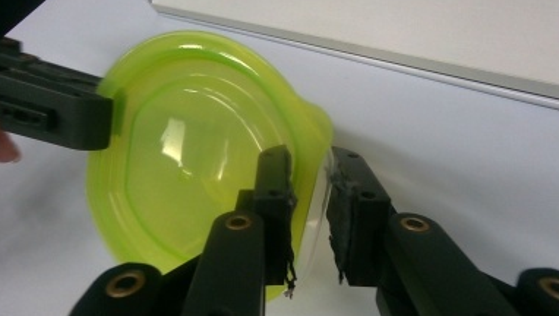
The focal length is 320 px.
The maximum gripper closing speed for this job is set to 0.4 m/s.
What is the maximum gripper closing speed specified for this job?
The maximum gripper closing speed is 0.4 m/s.
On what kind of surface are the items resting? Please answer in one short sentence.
The items are resting on a plain, pale surface.
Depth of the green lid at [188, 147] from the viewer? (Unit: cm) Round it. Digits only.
13
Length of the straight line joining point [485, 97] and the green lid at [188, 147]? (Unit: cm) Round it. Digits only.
16
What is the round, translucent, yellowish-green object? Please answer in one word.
Lid
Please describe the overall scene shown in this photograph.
Black gripper fingers are positioned around the edge of a translucent yellow-green lid, which appears to be on a clear container. Another black gripper reaches in from the left, with a fingertip partly visible at the edge of the image. The background is a pale surface with a light-coloured panel or edge along the top right.
